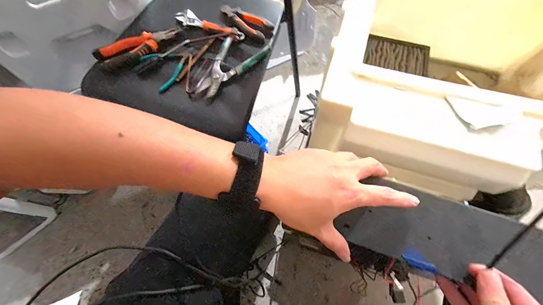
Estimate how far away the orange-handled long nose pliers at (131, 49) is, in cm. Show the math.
Opposite edges: (96, 58), (180, 29)
True size parallel to the image plane ≈ 20.5 cm
Apparent size = √((180 - 96)² + (58 - 29)²) = 89 px
Focal length ≈ 240 px
Distance = focal length × true size / apparent size = 240 × 20.5 / 89 = 55.3 cm
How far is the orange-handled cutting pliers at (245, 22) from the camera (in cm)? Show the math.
Opposite edges: (220, 10), (272, 34)
True size parallel to the image plane ≈ 13.7 cm
Apparent size = √((272 - 220)² + (34 - 10)²) = 57 px
Distance = focal length × true size / apparent size = 240 × 13.7 / 57 = 57.7 cm
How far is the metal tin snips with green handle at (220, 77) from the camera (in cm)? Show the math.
Opposite edges: (194, 95), (272, 37)
True size parallel to the image plane ≈ 21.6 cm
Apparent size = √((272 - 194)² + (95 - 37)²) = 97 px
Distance = focal length × true size / apparent size = 240 × 21.6 / 97 = 53.4 cm
